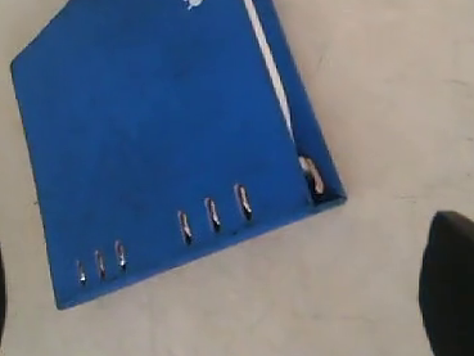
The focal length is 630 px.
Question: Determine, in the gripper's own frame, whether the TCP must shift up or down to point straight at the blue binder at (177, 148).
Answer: down

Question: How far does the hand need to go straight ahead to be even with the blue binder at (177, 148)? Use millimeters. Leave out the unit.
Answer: 151

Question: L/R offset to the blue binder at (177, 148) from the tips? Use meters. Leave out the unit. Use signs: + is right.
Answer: -0.013

